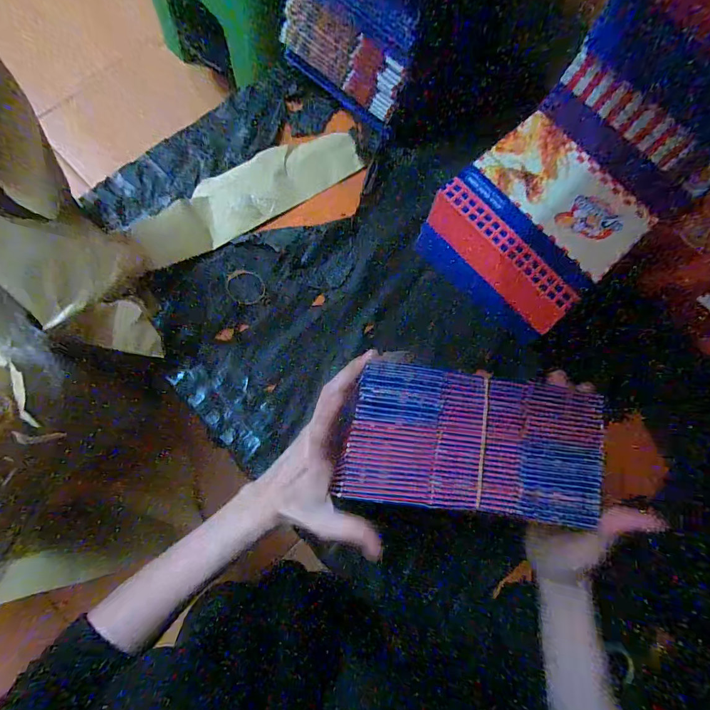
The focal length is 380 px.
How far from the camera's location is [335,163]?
49.1 centimetres

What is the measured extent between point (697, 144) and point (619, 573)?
370mm

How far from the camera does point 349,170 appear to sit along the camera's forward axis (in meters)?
0.49

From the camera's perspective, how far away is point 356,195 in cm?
48.0

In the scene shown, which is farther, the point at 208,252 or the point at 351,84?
the point at 351,84

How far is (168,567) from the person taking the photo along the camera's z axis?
0.28 metres

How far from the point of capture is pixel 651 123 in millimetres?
393

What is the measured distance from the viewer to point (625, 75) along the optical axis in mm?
391

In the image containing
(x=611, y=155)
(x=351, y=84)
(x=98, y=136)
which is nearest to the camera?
(x=611, y=155)

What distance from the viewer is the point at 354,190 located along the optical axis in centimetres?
48.2

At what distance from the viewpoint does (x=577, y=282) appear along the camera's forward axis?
1.289 ft

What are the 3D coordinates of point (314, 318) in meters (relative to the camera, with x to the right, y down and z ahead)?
(-0.048, -0.040, 0.432)

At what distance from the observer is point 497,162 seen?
41.8cm

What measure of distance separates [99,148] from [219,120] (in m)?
0.28

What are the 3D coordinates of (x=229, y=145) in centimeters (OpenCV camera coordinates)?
(-15.6, -25.3, 47.9)

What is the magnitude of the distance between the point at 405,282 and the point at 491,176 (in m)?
0.13

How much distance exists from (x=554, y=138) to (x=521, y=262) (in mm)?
154

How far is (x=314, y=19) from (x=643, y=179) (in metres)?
0.39

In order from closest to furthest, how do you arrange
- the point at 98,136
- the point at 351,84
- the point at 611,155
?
1. the point at 611,155
2. the point at 351,84
3. the point at 98,136

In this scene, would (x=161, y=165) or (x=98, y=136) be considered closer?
(x=161, y=165)

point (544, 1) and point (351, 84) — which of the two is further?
point (351, 84)

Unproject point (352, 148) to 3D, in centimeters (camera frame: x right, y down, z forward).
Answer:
(-0.7, -25.2, 49.6)

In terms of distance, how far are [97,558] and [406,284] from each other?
1.529 feet
